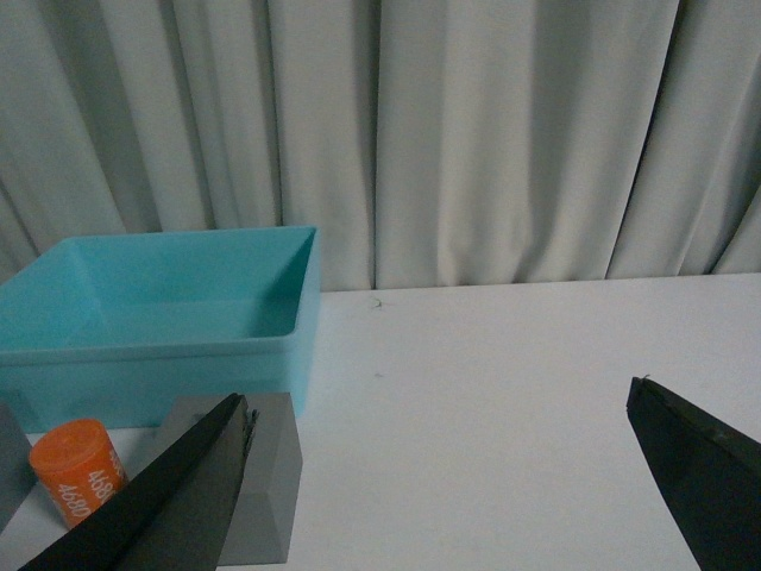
Suppose someone at the camera is told the cylinder at column 79, row 470 is leftward of the rectangular-recess cube at column 265, row 482. Were they told the truth? -> yes
The cylinder at column 79, row 470 would fall on which page of a book spread, left or right, if the image is printed mirrored? -> right
If a crop mistakenly cut the rectangular-recess cube at column 265, row 482 out of the photo, which half was kept, right or left? -> right
